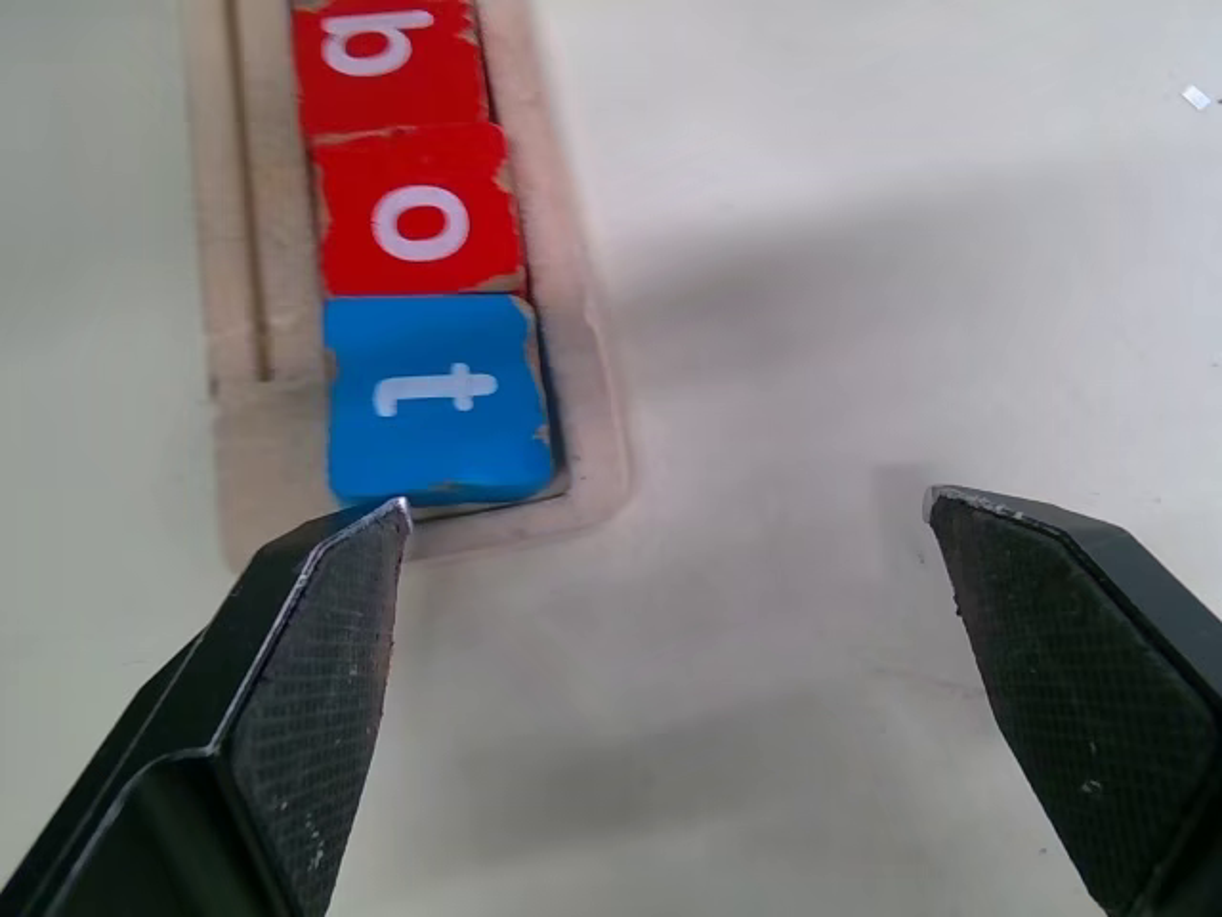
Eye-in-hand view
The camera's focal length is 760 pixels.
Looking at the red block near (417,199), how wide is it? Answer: 1.2 inches.
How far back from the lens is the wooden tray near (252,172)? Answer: 5.1 inches.
